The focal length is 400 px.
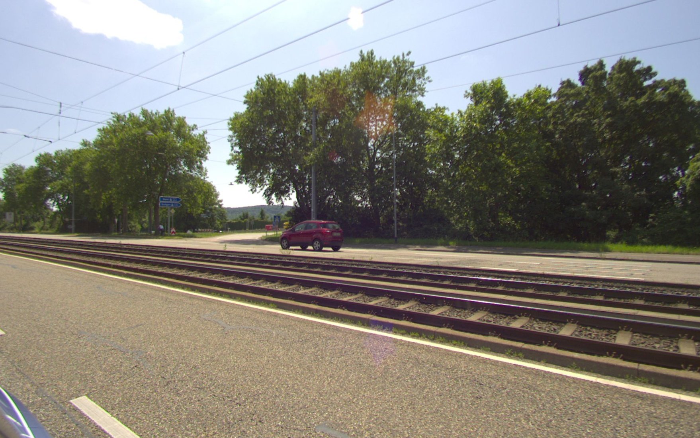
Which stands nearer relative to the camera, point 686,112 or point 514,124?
point 686,112

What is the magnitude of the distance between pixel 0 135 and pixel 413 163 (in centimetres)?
2763

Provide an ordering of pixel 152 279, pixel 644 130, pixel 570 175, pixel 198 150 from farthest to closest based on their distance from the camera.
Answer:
1. pixel 198 150
2. pixel 570 175
3. pixel 644 130
4. pixel 152 279

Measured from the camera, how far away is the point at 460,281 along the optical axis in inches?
416

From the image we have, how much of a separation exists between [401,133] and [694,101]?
17716mm

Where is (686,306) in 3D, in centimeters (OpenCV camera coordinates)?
(626, 158, 772)

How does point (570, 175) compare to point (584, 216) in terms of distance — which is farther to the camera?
point (570, 175)

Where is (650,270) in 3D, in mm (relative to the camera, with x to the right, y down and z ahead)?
(10094, 1669, 13902)

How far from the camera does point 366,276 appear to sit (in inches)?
469

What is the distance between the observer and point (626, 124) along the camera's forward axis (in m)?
23.7

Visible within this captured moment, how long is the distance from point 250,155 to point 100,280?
34815 mm

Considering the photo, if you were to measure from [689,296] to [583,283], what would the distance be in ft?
6.49

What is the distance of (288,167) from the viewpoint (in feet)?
139

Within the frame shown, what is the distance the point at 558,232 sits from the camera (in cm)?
2872

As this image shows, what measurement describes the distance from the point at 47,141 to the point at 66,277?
12.6m

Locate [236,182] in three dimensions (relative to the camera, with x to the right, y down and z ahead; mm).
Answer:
(-13376, -4138, 46082)

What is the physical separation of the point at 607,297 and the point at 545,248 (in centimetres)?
1522

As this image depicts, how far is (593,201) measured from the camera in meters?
24.2

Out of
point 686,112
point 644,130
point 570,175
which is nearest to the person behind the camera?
point 686,112

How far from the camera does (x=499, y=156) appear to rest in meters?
27.0

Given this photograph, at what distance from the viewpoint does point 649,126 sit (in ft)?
82.5

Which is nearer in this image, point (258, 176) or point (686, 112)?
point (686, 112)

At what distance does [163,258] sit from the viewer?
56.8 ft
